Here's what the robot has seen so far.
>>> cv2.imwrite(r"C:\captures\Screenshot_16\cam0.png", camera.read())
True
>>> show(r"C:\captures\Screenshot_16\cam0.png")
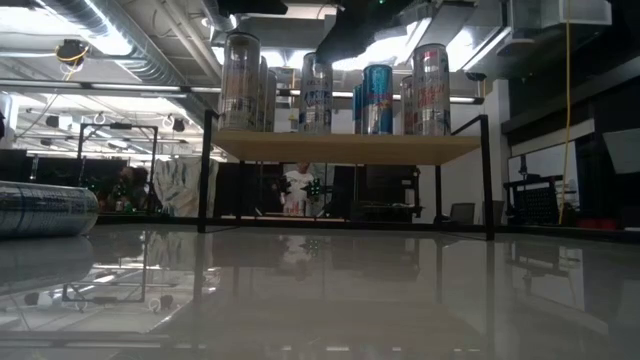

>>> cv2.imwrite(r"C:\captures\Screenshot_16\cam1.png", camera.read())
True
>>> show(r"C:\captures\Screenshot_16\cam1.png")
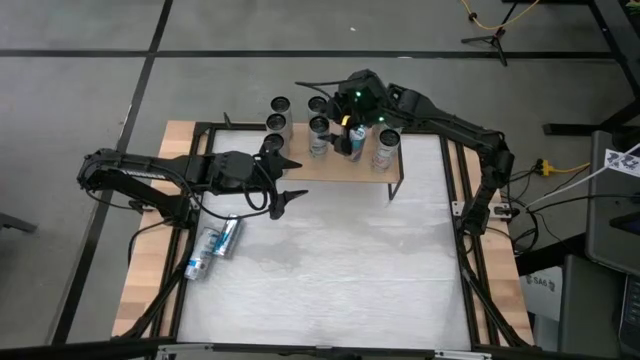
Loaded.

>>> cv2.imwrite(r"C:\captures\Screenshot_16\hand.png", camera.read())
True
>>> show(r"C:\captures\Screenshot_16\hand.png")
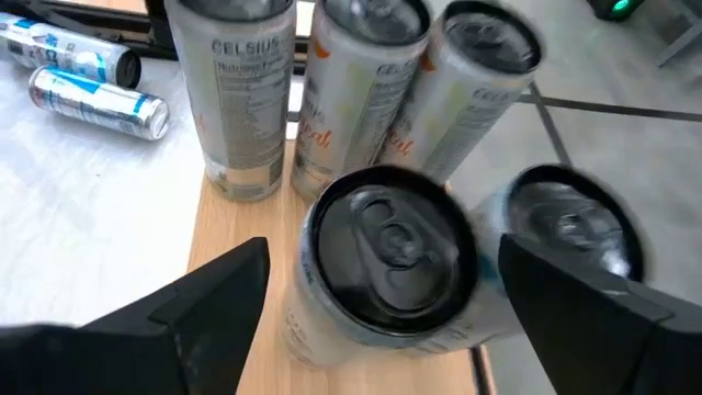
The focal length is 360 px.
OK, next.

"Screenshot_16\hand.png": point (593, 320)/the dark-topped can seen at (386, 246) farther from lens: The dark-topped can seen at (386, 246).
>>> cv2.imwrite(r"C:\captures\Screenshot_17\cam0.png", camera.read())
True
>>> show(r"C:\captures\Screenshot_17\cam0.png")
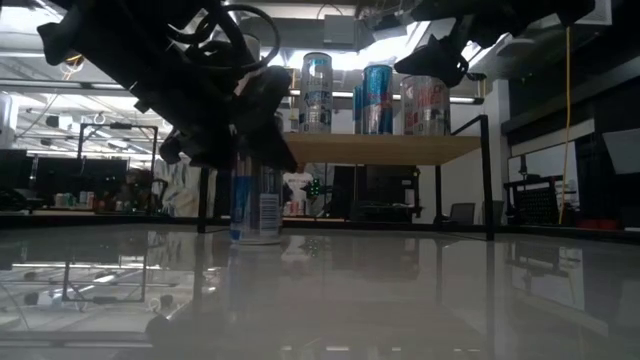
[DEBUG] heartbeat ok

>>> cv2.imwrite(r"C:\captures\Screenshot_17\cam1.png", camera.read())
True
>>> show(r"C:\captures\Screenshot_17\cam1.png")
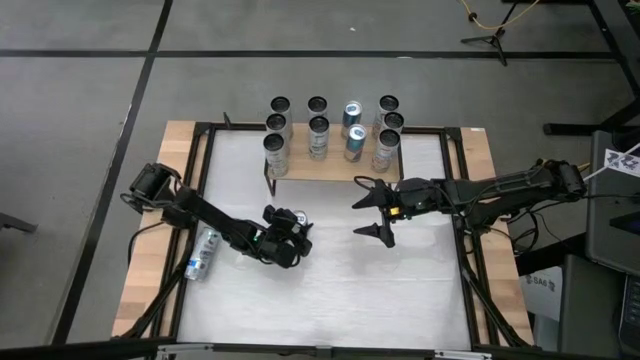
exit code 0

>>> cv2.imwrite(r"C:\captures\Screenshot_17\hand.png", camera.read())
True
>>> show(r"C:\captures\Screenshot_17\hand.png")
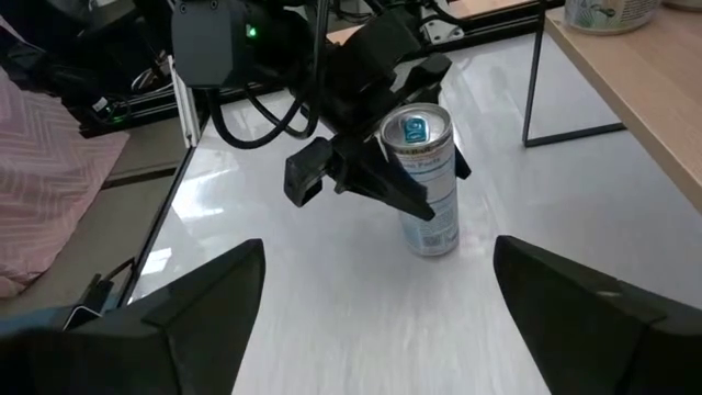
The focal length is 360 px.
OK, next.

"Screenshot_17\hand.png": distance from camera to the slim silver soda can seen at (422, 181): 0.26 m.
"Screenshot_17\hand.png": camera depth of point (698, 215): 0.30 m.
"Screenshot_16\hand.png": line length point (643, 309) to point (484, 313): 0.09 m.
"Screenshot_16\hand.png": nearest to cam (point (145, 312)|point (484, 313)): Point (145, 312).
